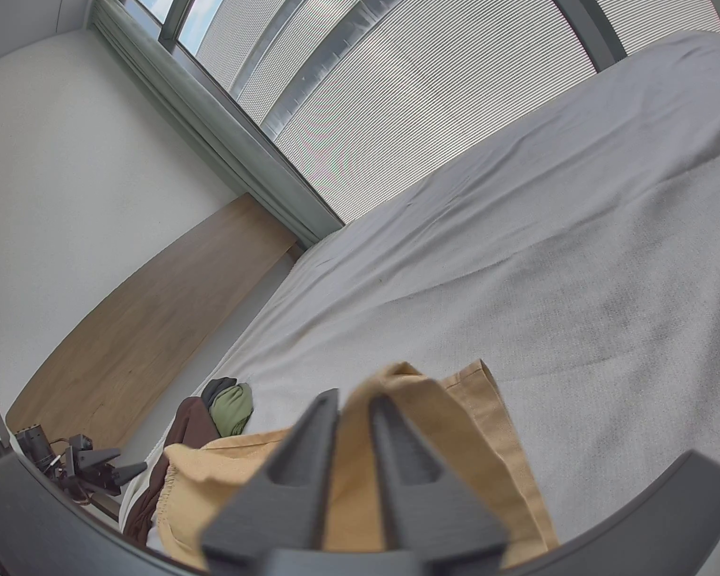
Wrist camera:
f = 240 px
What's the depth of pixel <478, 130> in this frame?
0.783 m
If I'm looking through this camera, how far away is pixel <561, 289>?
0.180 m
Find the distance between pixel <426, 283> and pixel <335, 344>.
0.171 m
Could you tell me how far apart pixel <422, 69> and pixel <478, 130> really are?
0.322 m
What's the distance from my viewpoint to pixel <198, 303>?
0.880 m
